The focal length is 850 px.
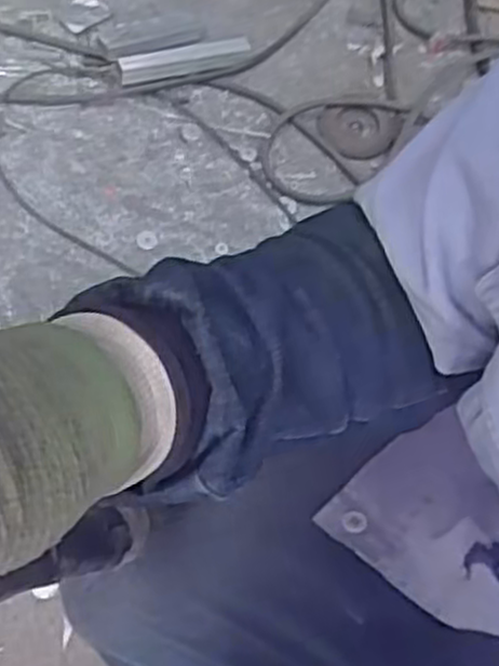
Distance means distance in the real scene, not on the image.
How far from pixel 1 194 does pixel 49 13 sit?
1.128ft

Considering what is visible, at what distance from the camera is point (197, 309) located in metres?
0.29

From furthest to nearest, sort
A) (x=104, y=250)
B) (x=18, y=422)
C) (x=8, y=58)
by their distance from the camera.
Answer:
(x=8, y=58) → (x=104, y=250) → (x=18, y=422)

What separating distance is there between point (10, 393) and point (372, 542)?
0.34m

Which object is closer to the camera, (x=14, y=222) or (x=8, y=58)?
(x=14, y=222)

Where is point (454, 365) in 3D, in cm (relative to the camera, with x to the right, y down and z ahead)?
(9.2, 1.5, 40.0)

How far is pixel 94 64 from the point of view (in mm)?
1190

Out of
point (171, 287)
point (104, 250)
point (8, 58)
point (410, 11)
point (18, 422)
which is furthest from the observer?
point (410, 11)

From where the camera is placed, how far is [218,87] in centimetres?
120.0

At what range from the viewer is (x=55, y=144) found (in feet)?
3.66

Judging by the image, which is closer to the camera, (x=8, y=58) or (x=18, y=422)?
(x=18, y=422)

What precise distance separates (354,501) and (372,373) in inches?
6.79

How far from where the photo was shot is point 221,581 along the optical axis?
529mm

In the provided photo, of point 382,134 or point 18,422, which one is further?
point 382,134

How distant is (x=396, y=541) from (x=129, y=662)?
21.0 cm

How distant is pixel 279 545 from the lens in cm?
52.6

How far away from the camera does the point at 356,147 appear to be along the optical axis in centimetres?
118.4

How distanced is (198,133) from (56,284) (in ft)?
1.02

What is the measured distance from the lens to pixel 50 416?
0.23 metres

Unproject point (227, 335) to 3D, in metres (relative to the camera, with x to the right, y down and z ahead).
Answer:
(-0.009, 0.001, 0.312)

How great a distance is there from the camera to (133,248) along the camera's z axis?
1.04m

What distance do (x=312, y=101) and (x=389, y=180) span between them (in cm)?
85.1

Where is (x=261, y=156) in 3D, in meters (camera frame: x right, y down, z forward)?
(0.014, -0.238, 1.152)
